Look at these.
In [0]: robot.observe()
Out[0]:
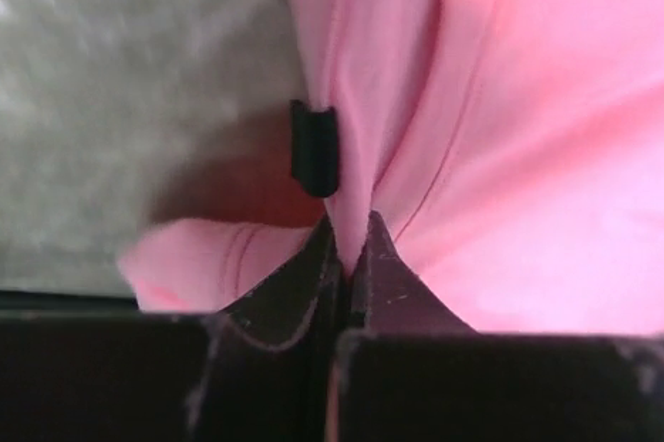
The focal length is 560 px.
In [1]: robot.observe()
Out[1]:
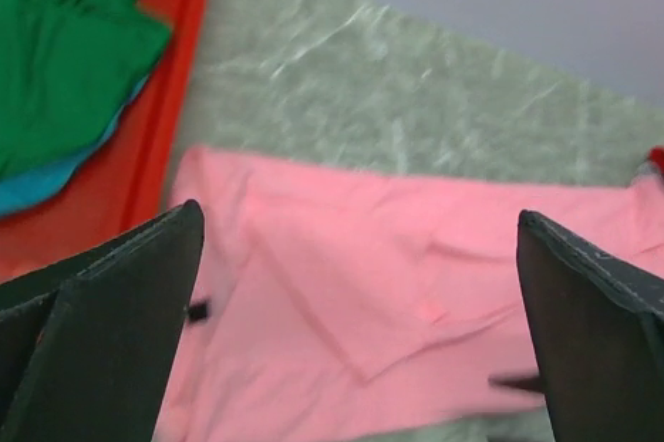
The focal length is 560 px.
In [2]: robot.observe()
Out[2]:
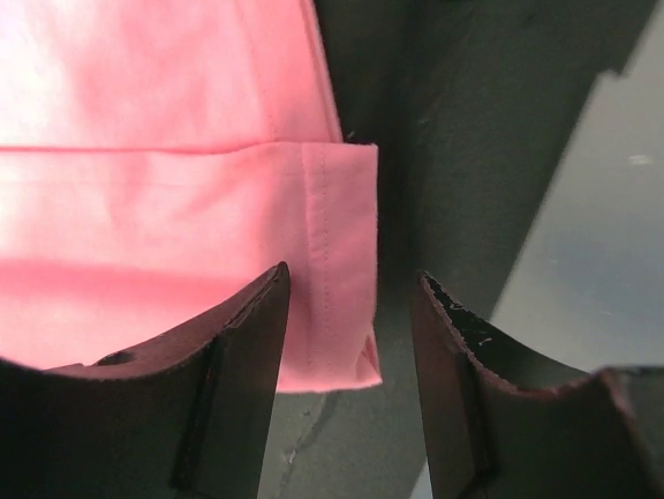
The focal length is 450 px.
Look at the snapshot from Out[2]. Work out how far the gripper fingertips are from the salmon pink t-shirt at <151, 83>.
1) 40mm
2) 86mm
2) 86mm
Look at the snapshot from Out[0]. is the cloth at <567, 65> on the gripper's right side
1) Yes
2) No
1) Yes
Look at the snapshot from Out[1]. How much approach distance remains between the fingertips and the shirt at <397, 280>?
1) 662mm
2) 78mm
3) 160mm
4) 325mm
3) 160mm
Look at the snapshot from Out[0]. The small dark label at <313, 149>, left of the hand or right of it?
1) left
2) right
1) left
